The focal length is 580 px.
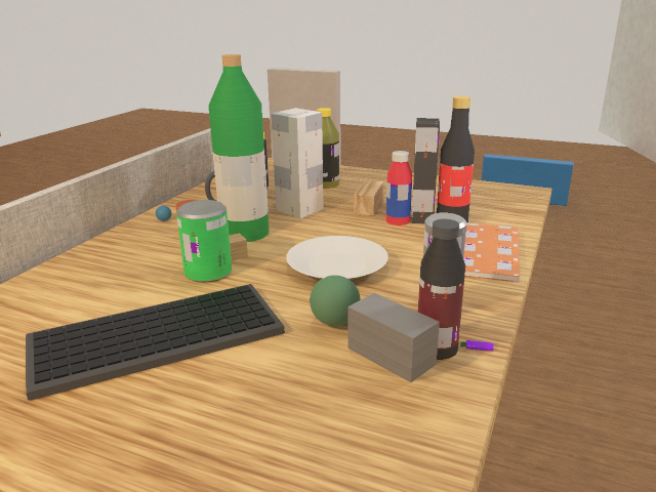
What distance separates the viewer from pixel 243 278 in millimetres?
899

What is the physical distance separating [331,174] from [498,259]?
0.480 meters

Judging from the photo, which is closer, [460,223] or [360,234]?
[460,223]

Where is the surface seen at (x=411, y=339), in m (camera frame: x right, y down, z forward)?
(0.091, 0.103, 0.636)

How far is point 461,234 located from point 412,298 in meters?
0.140

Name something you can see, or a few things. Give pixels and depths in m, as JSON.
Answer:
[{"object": "block", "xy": [393, 336], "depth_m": 0.656}, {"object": "bottle", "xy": [239, 152], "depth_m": 0.959}, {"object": "plug", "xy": [478, 345], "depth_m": 0.713}, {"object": "box", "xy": [425, 168], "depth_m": 1.050}]

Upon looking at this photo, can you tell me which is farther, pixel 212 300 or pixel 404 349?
pixel 212 300

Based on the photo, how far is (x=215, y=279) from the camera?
0.885 m

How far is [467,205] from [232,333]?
542mm

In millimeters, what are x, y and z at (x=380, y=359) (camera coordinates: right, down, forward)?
(62, 133, 683)

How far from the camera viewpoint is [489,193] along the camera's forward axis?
1.249 m

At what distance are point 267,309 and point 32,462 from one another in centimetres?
32.8

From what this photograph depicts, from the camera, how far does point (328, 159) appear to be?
1.266 metres

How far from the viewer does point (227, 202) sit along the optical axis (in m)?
1.000

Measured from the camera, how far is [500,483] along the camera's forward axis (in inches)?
64.30

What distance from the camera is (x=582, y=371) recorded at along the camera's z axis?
2.097 metres

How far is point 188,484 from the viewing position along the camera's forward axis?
52.7cm

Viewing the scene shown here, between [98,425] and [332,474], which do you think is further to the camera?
[98,425]
